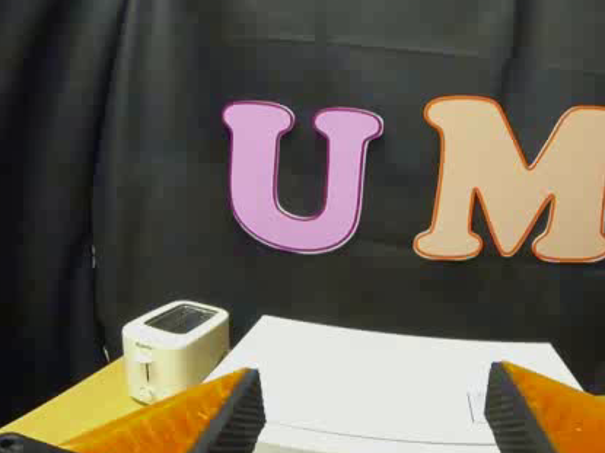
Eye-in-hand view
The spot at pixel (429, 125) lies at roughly 0.722 m from the camera.
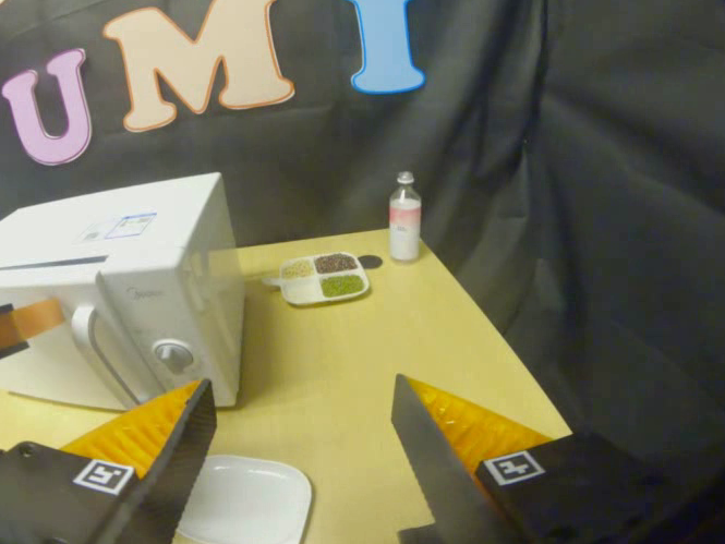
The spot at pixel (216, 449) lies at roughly 0.326 m from the camera.
